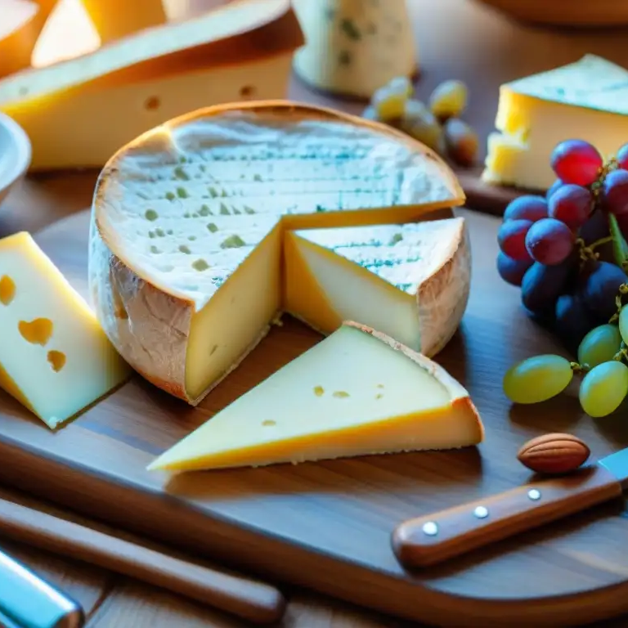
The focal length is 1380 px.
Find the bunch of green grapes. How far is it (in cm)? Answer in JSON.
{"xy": [428, 117], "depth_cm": 62.8}
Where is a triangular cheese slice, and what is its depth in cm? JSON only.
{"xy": [335, 408], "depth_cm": 47.6}
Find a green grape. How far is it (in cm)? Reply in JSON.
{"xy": [536, 379], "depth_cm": 48.9}
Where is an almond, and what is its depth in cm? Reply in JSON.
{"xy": [553, 454], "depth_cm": 45.6}
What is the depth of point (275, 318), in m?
0.55
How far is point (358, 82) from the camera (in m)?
0.68
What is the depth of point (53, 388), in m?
0.49
